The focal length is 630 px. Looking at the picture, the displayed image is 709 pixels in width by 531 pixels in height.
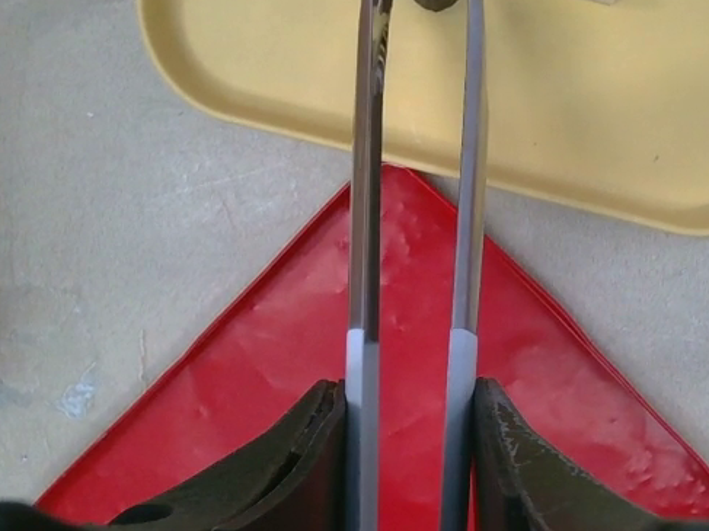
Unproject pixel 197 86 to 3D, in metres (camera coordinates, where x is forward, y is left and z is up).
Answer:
(0.223, 0.052, 0.060)

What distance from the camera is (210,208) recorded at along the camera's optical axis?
0.241 meters

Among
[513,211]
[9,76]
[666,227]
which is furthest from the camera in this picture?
[9,76]

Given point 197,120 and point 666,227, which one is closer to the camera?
point 666,227

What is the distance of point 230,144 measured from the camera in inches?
9.17

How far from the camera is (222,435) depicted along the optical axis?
10.44 inches

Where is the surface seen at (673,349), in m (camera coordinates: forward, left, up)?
(0.217, -0.118, -0.031)

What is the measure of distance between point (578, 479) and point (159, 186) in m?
0.198

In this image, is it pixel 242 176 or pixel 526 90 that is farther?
pixel 242 176

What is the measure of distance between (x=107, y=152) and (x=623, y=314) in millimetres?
198

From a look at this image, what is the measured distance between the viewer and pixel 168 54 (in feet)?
0.722

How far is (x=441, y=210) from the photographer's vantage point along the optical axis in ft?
0.724

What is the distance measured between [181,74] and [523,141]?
117 mm

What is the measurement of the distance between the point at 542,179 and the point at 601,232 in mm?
29

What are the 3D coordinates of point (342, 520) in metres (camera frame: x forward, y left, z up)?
(0.108, 0.002, -0.044)

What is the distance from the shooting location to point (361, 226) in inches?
5.65

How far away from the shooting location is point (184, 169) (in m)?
0.239

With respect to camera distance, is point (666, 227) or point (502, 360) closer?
point (666, 227)

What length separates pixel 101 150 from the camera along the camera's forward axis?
0.800 feet

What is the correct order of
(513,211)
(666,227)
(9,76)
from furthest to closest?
(9,76) → (513,211) → (666,227)

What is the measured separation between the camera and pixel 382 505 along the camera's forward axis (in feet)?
0.842

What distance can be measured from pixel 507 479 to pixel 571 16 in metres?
0.165

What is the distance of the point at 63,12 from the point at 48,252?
88 millimetres
